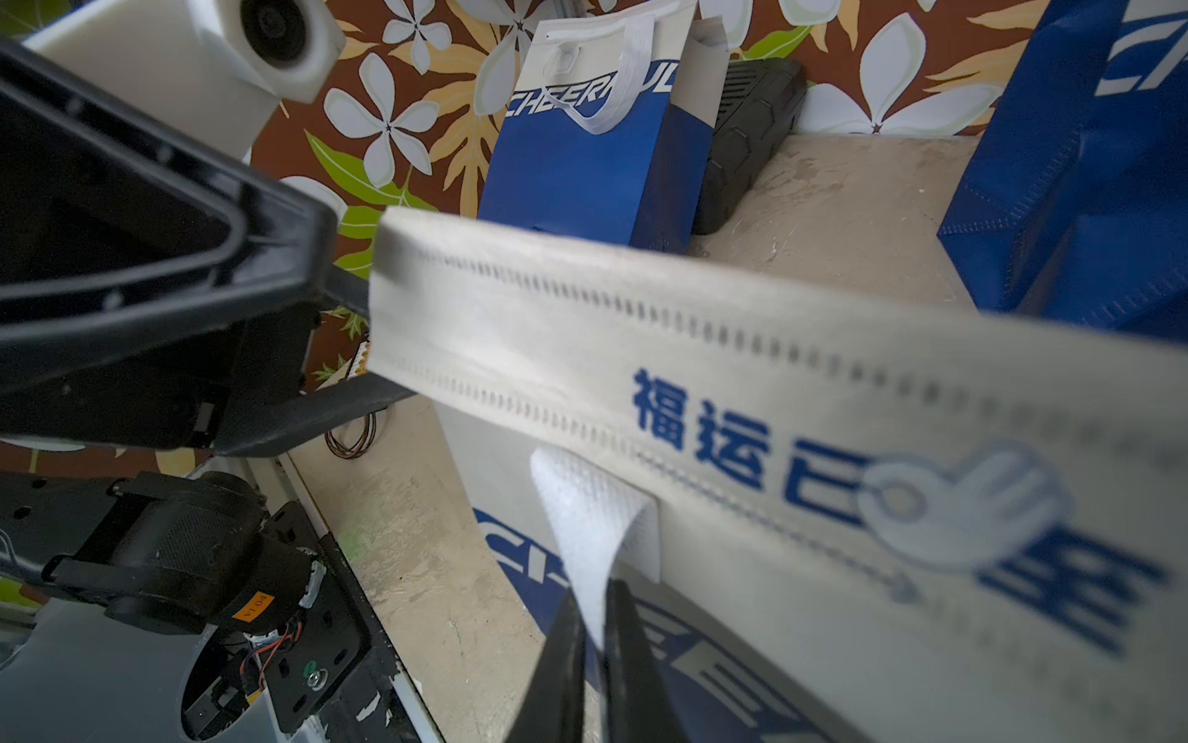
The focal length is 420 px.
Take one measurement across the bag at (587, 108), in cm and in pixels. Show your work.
Real size: about 21.6 cm
Edges: (513, 93), (712, 135)
Size in pixels = sqrt((712 - 513)^2 + (135 - 93)^2) = 203 px
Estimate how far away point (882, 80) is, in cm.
50.6
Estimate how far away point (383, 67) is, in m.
0.54
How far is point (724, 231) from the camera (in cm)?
48.9
